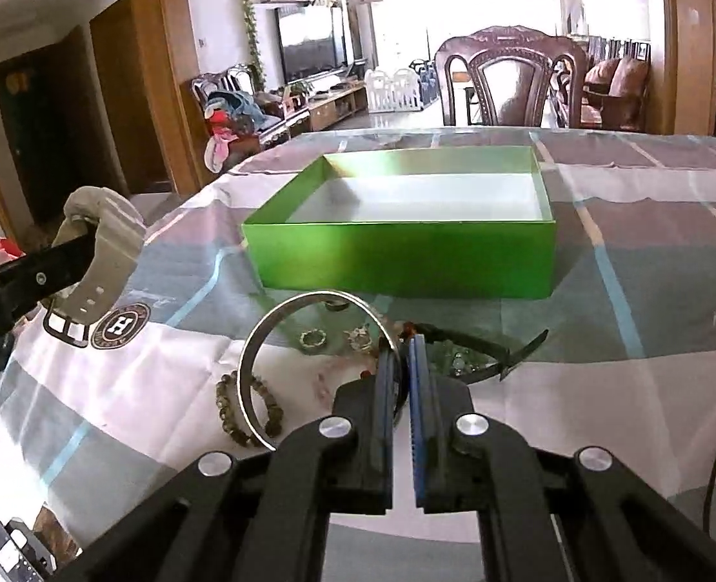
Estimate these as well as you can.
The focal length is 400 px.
Input: The point at <602, 173> or the point at <638, 471>: which one is nearer the camera?
Output: The point at <638, 471>.
Input: The point at <335, 8> or the point at <429, 413>: which one is nearer the camera?
Output: The point at <429, 413>.
Input: The point at <357, 95> or the point at <569, 433>: which one is nearer the camera?
Output: The point at <569, 433>.
Input: Determine the distance from the point at <429, 413> to the point at <694, 453>.
Output: 20.9 cm.
Input: Checking: how far is the point at <694, 453> from my camera right now?
Output: 16.1 cm.
